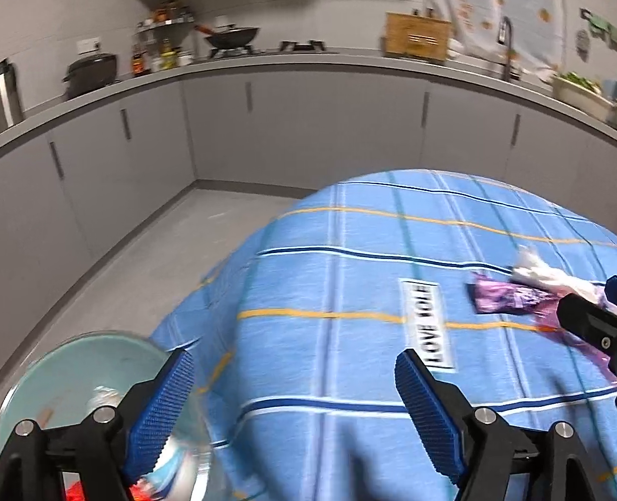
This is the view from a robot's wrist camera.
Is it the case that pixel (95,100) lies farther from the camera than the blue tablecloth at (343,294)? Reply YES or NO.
YES

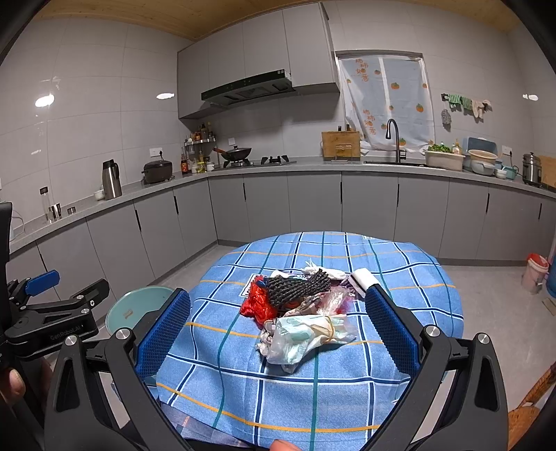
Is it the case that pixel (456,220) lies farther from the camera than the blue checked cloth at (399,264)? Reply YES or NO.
YES

